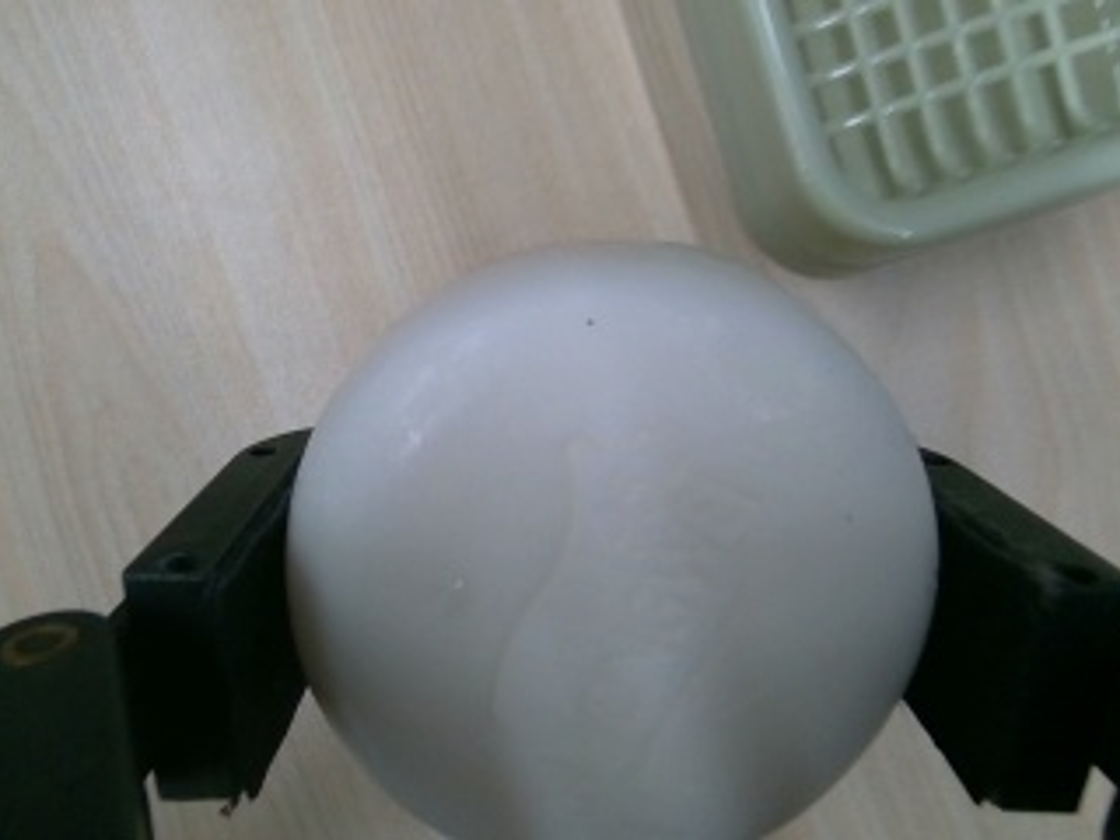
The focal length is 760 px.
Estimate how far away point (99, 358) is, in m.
0.17
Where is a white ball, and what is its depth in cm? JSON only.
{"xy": [617, 554], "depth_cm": 6.5}
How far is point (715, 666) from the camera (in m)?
0.07
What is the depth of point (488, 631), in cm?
6.8
